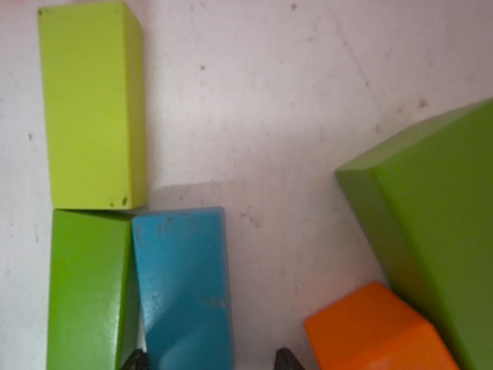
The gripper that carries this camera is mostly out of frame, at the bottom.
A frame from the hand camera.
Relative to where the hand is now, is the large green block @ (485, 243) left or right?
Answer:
right
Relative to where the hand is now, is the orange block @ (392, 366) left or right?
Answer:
right
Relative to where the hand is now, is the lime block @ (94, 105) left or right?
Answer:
left
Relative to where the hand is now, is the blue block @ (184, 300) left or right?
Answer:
left
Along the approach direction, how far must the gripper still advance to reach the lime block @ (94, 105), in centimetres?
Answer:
2.6 cm
